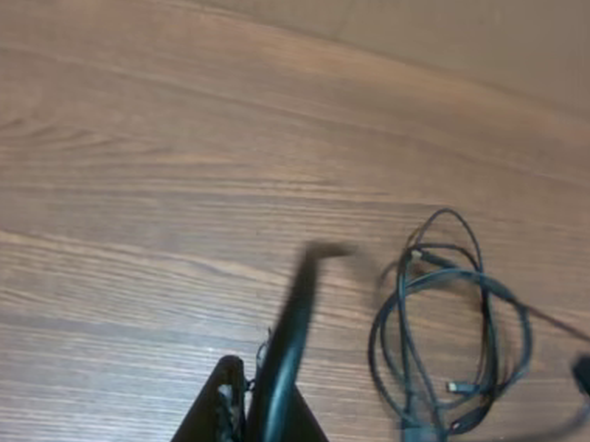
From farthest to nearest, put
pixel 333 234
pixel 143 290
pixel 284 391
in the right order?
pixel 333 234
pixel 143 290
pixel 284 391

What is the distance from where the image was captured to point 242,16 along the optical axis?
0.664 meters

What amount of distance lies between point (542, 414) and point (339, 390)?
22.2 centimetres

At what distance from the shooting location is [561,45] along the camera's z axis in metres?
0.749

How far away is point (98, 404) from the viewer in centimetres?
36.7

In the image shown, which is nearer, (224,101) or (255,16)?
(224,101)

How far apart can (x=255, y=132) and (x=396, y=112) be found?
21.8 cm

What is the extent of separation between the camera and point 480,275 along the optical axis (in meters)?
0.579

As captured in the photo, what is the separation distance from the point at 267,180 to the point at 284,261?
0.095m

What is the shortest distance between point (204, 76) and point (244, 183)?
15.2 cm

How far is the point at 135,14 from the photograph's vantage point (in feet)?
1.929

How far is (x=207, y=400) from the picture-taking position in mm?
75

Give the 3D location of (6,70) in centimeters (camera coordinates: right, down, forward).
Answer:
(-28.9, -15.1, 47.9)

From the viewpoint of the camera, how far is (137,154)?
0.489 metres

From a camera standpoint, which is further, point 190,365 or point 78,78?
point 78,78

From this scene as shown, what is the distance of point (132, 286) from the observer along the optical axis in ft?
1.381

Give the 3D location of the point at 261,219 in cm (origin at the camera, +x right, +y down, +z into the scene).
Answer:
(-3.4, -0.2, 50.8)

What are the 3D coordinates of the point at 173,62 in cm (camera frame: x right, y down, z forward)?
(-14.2, -18.4, 57.1)

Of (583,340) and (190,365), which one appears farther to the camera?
(583,340)

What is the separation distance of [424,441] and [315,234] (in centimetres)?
21.2

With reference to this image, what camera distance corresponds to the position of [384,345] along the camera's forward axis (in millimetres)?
489

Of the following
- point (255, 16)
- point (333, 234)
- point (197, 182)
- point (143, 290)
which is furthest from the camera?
point (255, 16)

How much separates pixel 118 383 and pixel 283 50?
1.521 feet
